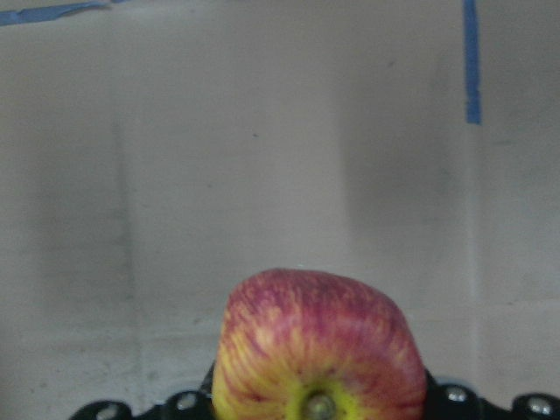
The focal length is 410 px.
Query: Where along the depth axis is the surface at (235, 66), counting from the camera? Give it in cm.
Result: About 28.1 cm
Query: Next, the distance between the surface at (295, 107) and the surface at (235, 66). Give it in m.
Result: About 0.050 m
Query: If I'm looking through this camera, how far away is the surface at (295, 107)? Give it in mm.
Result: About 283 mm
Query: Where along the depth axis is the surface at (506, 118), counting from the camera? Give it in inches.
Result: About 11.0 in
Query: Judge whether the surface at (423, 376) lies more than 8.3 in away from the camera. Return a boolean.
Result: False
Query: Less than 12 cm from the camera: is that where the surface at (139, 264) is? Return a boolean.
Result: False
